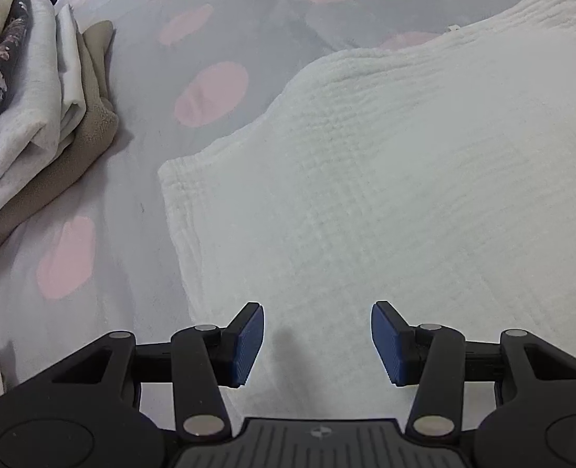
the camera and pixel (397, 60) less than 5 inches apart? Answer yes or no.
No

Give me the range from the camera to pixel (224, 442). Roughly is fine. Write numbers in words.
Two inches

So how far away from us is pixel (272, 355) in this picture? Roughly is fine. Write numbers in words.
Eight inches

